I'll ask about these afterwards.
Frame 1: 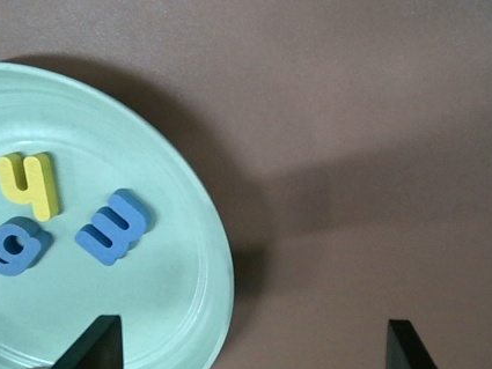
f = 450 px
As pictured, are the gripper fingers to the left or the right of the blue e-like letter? Right
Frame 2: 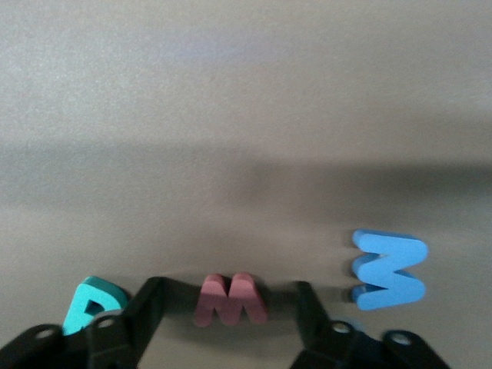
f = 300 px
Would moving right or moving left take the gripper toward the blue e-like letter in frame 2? Right
